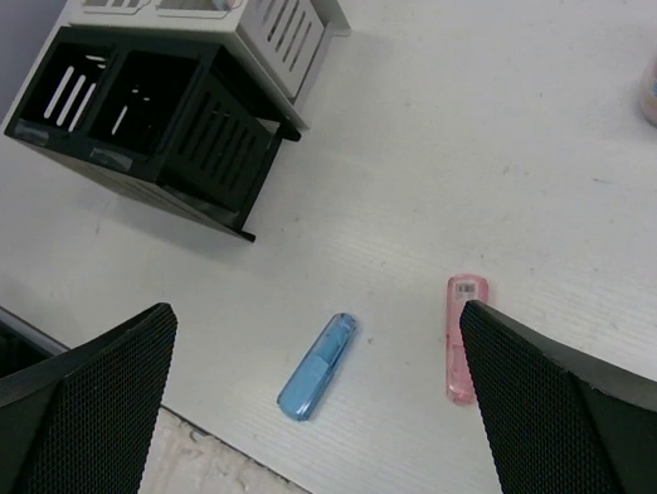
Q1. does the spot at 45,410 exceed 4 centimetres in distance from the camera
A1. yes

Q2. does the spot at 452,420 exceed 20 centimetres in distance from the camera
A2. yes

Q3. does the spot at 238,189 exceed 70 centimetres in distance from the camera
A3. no

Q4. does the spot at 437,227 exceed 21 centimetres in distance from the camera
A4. yes

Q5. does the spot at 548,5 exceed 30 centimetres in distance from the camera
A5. yes

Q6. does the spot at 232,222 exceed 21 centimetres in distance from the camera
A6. yes

